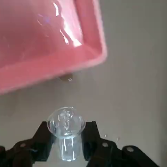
The pink waste liquid container @ (x=28, y=45): more than 0.5 metres from the lens or not?
A) No
B) Yes
Answer:
A
Which of these is closer to the viewer: the point at (x=28, y=35) or the point at (x=109, y=77)?
A) the point at (x=28, y=35)
B) the point at (x=109, y=77)
Answer:
A
what depth is the point at (x=53, y=161) at
A) 1.086 metres
B) 0.667 metres
C) 0.410 metres
Answer:
C
So how far is the point at (x=151, y=153) from the pink waste liquid container @ (x=28, y=45)?
A) 0.304 metres
B) 0.173 metres
C) 0.535 metres
Answer:
C
In this photo, does the point at (x=151, y=153) lie less than 0.3 metres from the point the shot was taken from?
A) No
B) Yes
Answer:
A
Given the point at (x=129, y=39) and the point at (x=12, y=73), return the one farther from the camera.
A) the point at (x=129, y=39)
B) the point at (x=12, y=73)
Answer:
A
Give me the range from the camera to the point at (x=146, y=11).
A) 0.277 metres
B) 0.139 metres
Answer:
A
How far apart, point to point, are the point at (x=28, y=35) and the point at (x=146, y=11)?
A) 0.238 metres
B) 0.058 metres
C) 0.117 metres
Answer:
A
